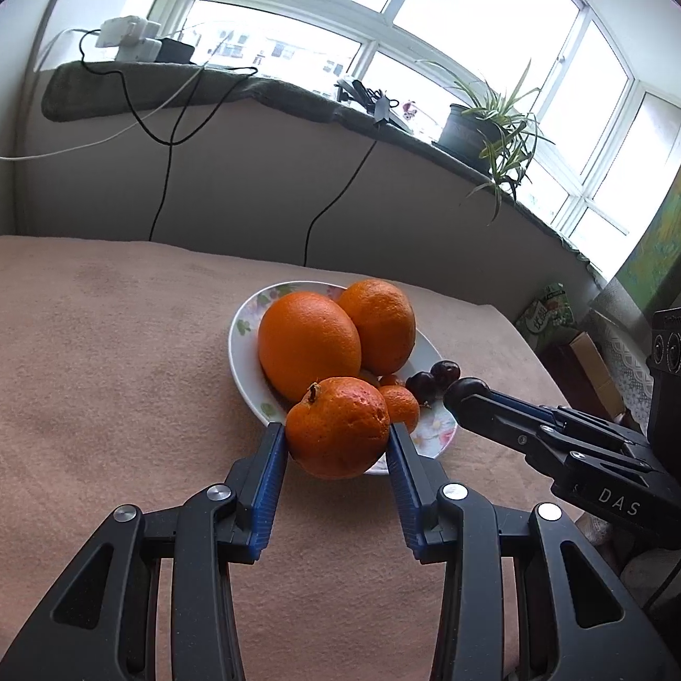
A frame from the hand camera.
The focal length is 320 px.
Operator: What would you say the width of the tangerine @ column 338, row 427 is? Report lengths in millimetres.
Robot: I'd put it at 38 millimetres.
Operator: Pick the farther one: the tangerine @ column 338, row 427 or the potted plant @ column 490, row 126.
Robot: The potted plant is deeper.
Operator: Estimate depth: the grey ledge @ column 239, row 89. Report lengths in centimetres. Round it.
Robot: Depth: 29 centimetres.
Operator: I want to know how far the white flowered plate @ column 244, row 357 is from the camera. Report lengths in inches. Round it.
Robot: Close to 8 inches.
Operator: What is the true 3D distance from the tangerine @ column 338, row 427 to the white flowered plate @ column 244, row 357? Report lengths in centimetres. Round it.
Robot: My estimate is 11 centimetres.
